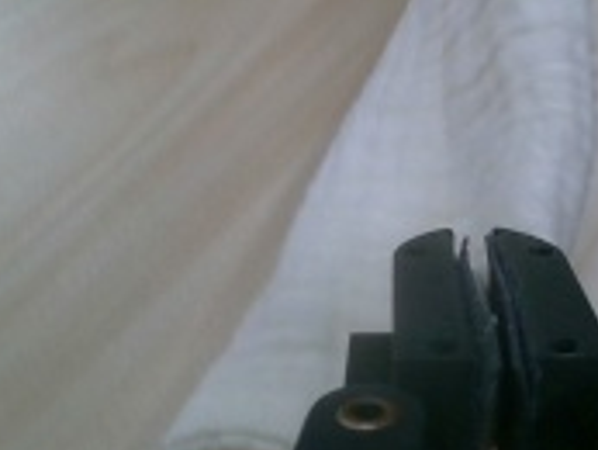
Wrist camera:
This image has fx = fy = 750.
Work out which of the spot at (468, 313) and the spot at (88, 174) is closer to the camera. spot at (468, 313)
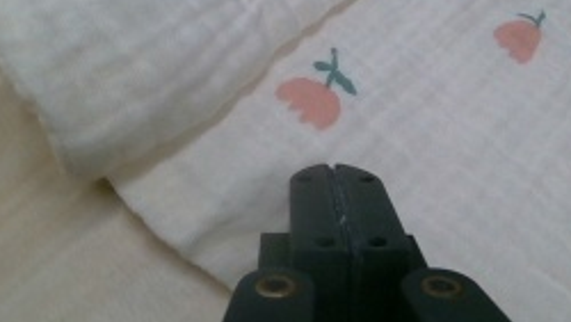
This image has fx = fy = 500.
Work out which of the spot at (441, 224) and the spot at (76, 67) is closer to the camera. spot at (76, 67)
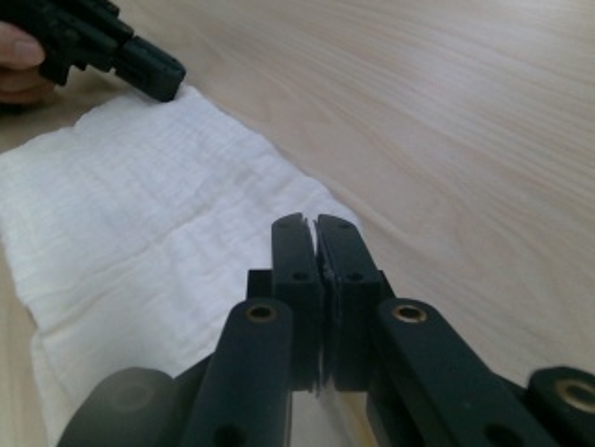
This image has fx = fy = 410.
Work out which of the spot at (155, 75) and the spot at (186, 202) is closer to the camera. spot at (186, 202)
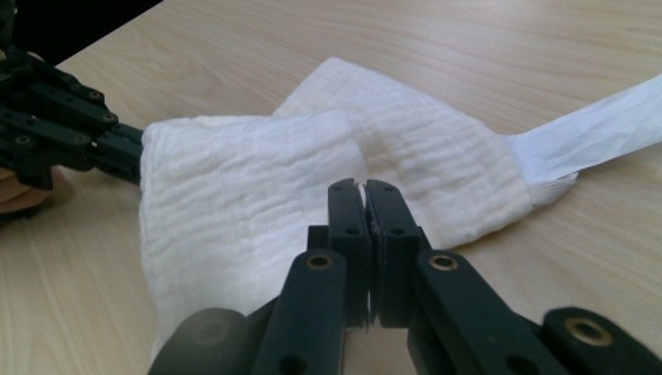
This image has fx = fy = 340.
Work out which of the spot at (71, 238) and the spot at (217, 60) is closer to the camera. spot at (71, 238)
